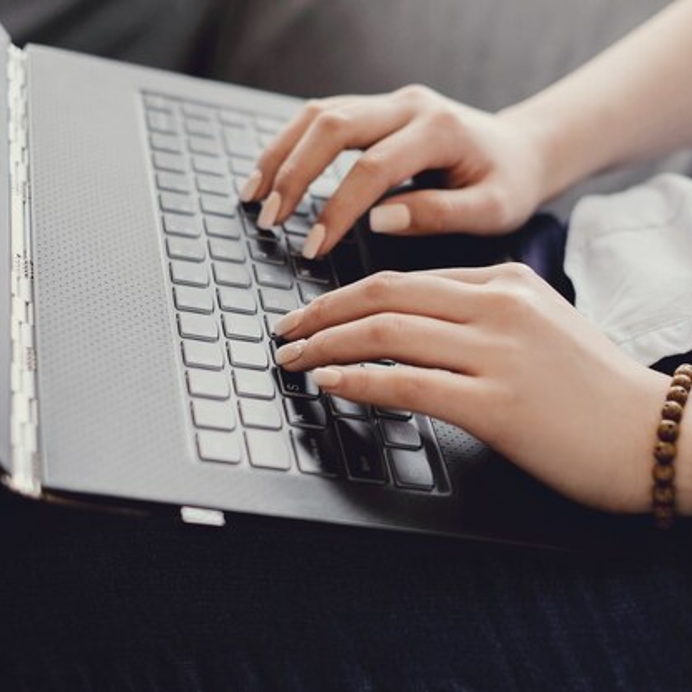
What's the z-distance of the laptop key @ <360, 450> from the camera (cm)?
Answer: around 88.1 cm
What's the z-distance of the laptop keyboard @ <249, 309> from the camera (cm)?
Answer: around 96.0 cm
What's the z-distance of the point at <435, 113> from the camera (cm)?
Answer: around 105.0 cm
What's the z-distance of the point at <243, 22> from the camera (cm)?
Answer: around 137.6 cm
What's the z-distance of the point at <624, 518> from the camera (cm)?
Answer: around 90.0 cm
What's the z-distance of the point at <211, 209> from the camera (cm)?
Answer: around 103.6 cm
